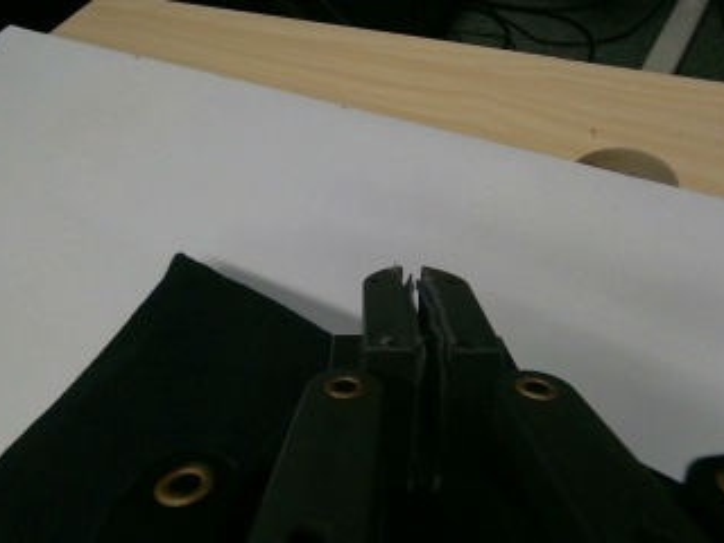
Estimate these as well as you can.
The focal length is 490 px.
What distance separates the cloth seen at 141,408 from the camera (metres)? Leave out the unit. 0.190
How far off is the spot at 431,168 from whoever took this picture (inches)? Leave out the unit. 9.4
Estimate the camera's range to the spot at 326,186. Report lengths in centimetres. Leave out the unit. 24.8
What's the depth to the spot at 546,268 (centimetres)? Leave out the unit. 19.4
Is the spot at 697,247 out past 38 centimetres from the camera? No
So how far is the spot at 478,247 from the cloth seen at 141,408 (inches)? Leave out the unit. 5.9
